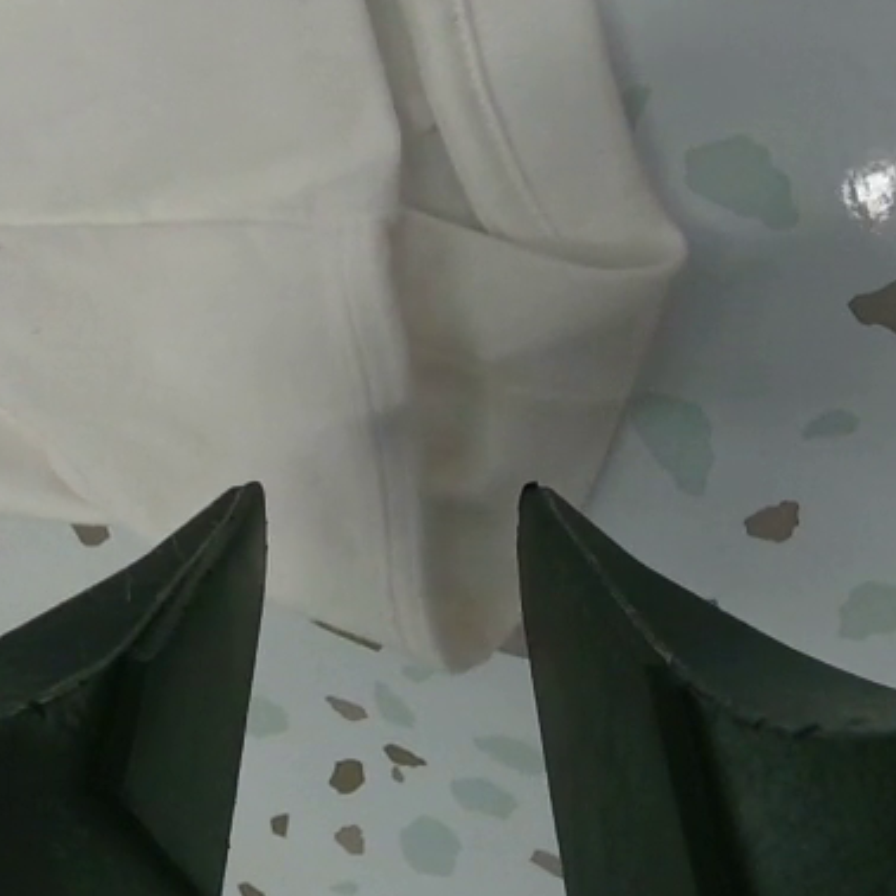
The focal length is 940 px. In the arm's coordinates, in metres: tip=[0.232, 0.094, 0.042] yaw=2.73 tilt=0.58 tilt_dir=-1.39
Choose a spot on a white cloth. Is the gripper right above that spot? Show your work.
White cloth: pixel (98, 231)
Spot straight below the gripper: (424, 463)
Error right in the picture ≈ -0.070 m
Error up in the picture ≈ 0.034 m
Picture right, in the arm's axes = (cos(yaw), sin(yaw)) = (cos(2.73), sin(2.73)) = (-0.916, 0.400)
Picture up, in the arm's axes = (-sin(yaw), cos(yaw)) = (-0.400, -0.916)
Move = error right · picture right + error up · picture up = -0.070 · (-0.916, 0.400) + 0.034 · (-0.400, -0.916) = (0.051, -0.059) m
Target = tip + move = (0.232, 0.094) + (0.051, -0.059) = (0.283, 0.035) m
Length of the move = √(0.051² + (-0.059)²) = 0.078 m
Lined up (within 0.02 m)? 0.078 ≥ 0.02, so no
